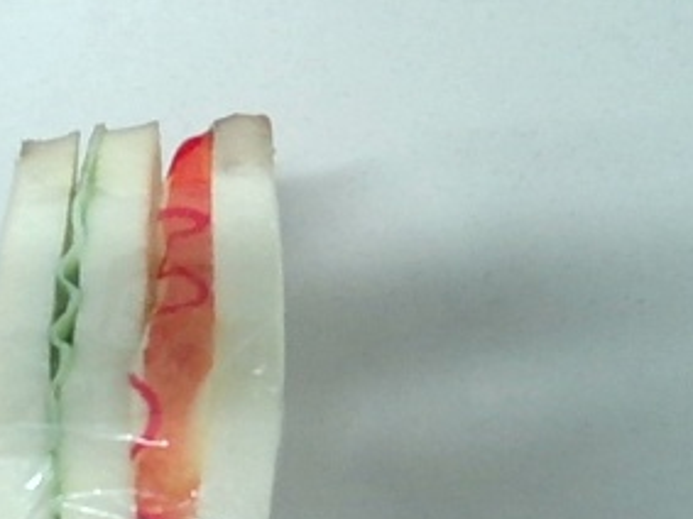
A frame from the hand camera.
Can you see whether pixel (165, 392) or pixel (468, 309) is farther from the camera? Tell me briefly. Farther: pixel (468, 309)
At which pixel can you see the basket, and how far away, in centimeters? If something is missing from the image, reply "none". none
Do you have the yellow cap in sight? No
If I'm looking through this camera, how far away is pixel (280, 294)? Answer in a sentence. I'd estimate 14.2 centimetres.
